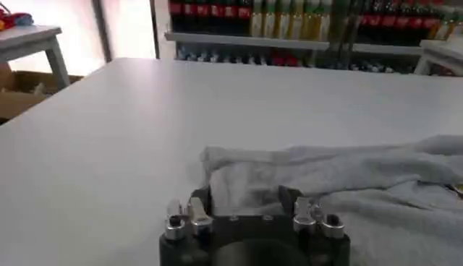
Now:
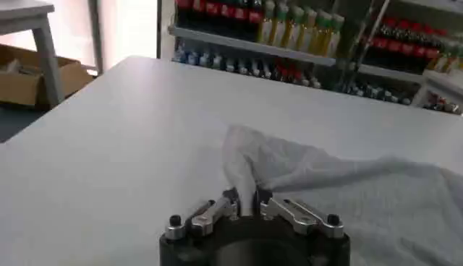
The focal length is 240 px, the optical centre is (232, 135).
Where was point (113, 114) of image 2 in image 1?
[96, 102]
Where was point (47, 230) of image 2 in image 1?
[33, 174]
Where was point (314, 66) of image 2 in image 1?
[312, 53]
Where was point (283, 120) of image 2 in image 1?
[246, 94]
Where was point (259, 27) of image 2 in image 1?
[249, 21]
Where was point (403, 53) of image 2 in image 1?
[398, 27]
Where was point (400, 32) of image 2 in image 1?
[393, 6]
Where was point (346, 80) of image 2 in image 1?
[342, 62]
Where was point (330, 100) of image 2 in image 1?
[300, 75]
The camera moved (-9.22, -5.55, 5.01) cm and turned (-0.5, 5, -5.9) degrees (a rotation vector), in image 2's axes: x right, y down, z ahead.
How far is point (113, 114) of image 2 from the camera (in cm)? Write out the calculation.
Same point in image 1: (96, 102)
Lens distortion: small
Corrected for the turn = (96, 102) rotated by (0.5, -5, 5.9) degrees = (71, 82)
Parallax in x = 71 - 113 = -42 px
Pixels from centre = 71 - 232 = -161 px
Depth = (focal length * move right - pixels from centre * move ahead) / parallax = (240 * (-9.22) - (-161) * 5.01) / (-42) = (-2212.8 - (-806.61)) / (-42) = -1406.19 / (-42) = 33.5 cm
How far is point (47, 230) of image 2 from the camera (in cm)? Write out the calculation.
Same point in image 1: (33, 174)
Lens distortion: small
Corrected for the turn = (33, 174) rotated by (0.5, -5, 5.9) degrees = (-8, 152)
Parallax in y = 152 - 230 = -78 px
Pixels from centre = 152 - 135 = 17 px
Depth = (focal length * move down - pixels from centre * move ahead) / parallax = (240 * (-5.55) - 17 * 5.01) / (-78) = (-1332 - 85.17) / (-78) = -1417.17 / (-78) = 18.2 cm
